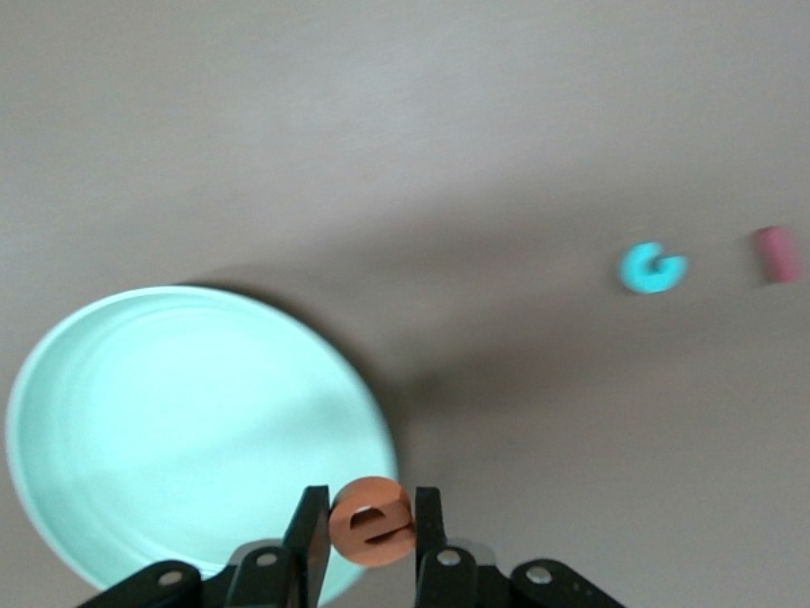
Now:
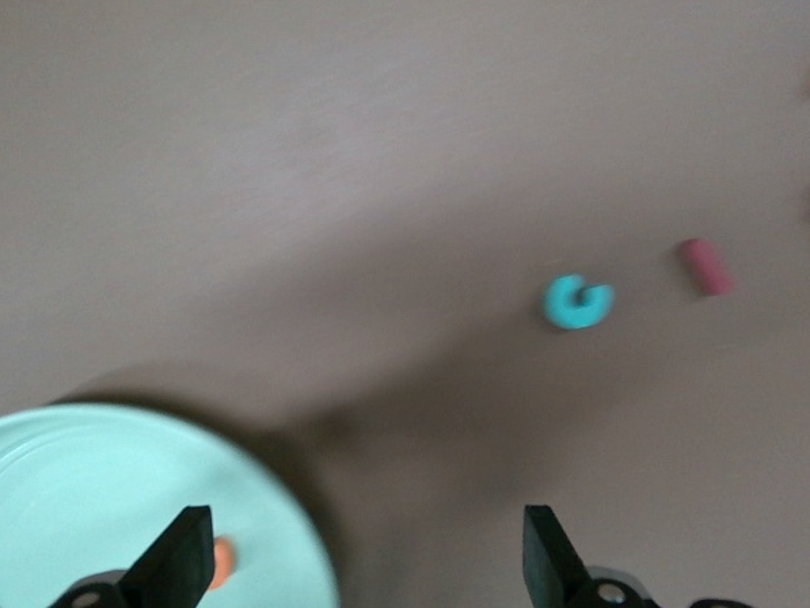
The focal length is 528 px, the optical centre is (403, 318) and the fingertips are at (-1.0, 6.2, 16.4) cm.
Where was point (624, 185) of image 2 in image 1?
[717, 167]
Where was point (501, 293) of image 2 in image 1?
[584, 250]
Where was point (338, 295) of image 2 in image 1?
[440, 228]
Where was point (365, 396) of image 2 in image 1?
[446, 326]
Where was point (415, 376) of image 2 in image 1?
[493, 312]
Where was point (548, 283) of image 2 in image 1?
[629, 247]
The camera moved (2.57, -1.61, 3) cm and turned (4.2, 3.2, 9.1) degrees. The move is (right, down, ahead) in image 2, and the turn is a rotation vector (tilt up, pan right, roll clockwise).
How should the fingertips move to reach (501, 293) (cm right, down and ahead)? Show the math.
Match in image 1: (584, 250)
Lens distortion: small
With the camera's turn undone = (584, 250) rotated by (-4.2, -3.2, -9.1) degrees = (541, 265)
Parallax in x = 541 - 501 = 40 px
Pixels from centre = 541 - 403 = 138 px
Depth = (focal length * move right - pixels from centre * move ahead) / parallax = (528 * 2.57 - 138 * 3) / 40 = (1356.96 - 414) / 40 = 942.96 / 40 = 23.6 cm
Right of the camera = (x - centre x) * depth / focal length = (501 - 403) * 23.6 / 528 = 4.4 cm
Down from the camera = (y - centre y) * depth / focal length = (293 - 318) * 23.6 / 528 = -1.1 cm
Offset = (right, down, depth) - fingertips = (4.4, -1.1, 23.6) - (-1.0, 6.2, 16.4) = (5.4, -7.3, 7.2) cm
Between the fingers? no
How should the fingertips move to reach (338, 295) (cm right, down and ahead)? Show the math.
Match in image 1: (440, 228)
Lens distortion: small
With the camera's turn undone = (440, 228) rotated by (-4.2, -3.2, -9.1) degrees = (399, 265)
Parallax in x = 399 - 338 = 61 px
Pixels from centre = 399 - 403 = -4 px
Depth = (focal length * move right - pixels from centre * move ahead) / parallax = (528 * 2.57 - (-4) * 3) / 61 = (1356.96 - (-12)) / 61 = 1368.96 / 61 = 22.4 cm
Right of the camera = (x - centre x) * depth / focal length = (338 - 403) * 22.4 / 528 = -2.8 cm
Down from the camera = (y - centre y) * depth / focal length = (295 - 318) * 22.4 / 528 = -1.0 cm
Offset = (right, down, depth) - fingertips = (-2.8, -1.0, 22.4) - (-1.0, 6.2, 16.4) = (-1.8, -7.2, 6.0) cm
Between the fingers? no
